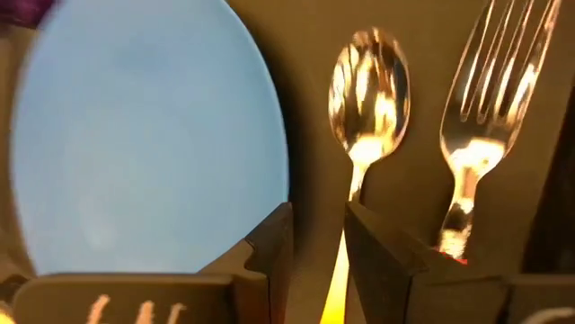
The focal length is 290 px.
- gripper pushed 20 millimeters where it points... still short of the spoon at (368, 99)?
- Yes
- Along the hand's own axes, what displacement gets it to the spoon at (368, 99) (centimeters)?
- 2.7 centimeters to the right / 3.6 centimeters up / 4.4 centimeters forward
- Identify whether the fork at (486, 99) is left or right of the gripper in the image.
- Right
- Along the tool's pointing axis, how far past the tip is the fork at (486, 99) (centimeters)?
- 2.3 centimeters
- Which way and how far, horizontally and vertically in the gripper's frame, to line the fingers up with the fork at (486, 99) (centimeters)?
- 7.0 centimeters to the right / 3.9 centimeters up
